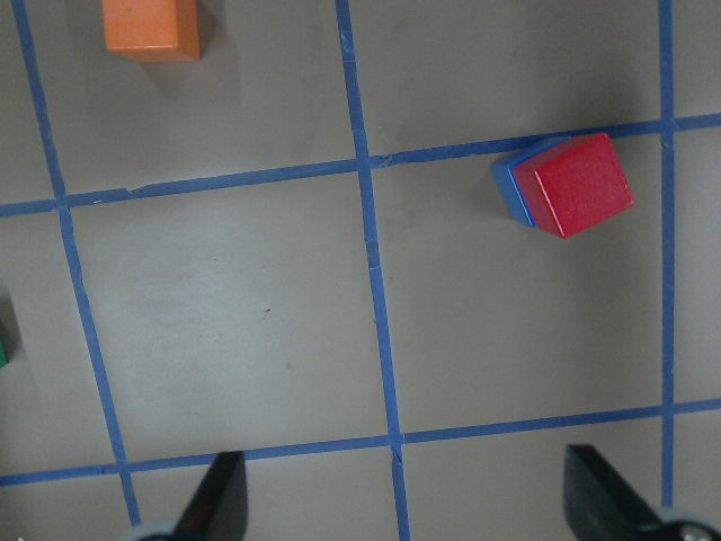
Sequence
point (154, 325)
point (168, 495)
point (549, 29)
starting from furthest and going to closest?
1. point (168, 495)
2. point (154, 325)
3. point (549, 29)

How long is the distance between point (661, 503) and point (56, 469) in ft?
1.804

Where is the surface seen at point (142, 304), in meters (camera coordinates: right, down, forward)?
(-0.185, 0.029, 0.440)

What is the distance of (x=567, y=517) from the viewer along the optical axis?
0.144 meters

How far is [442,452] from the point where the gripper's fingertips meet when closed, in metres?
0.327

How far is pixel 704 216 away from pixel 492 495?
0.976 ft

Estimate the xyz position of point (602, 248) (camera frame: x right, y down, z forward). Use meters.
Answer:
(0.195, -0.018, 0.427)

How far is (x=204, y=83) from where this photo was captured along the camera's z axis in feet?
1.322

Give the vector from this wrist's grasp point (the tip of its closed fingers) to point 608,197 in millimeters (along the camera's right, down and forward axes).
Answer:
(140, -102, 163)

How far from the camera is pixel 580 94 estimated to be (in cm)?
40.2

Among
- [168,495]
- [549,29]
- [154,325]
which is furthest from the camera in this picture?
[168,495]

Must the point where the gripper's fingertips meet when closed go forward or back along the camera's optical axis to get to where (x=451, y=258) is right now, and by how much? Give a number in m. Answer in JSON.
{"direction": "forward", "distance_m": 0.269}

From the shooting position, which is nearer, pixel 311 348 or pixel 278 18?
pixel 278 18

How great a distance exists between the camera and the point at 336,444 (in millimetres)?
464

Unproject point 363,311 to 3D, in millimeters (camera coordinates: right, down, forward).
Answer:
(0, 34, 439)

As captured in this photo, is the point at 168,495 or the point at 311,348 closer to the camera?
the point at 311,348

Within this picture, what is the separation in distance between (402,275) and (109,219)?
24.3 centimetres

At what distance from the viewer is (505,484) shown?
0.471 meters

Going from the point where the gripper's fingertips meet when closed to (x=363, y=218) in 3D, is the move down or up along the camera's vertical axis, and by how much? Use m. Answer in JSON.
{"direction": "up", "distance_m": 0.100}

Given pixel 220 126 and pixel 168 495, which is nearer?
pixel 220 126

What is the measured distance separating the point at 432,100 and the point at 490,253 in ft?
0.425

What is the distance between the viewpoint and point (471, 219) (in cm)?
42.3

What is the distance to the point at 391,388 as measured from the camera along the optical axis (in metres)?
0.453

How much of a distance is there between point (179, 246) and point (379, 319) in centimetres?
17.5

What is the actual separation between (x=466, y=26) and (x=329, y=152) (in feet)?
0.458

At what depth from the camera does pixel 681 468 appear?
46.6 centimetres

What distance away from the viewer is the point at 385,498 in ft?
1.558
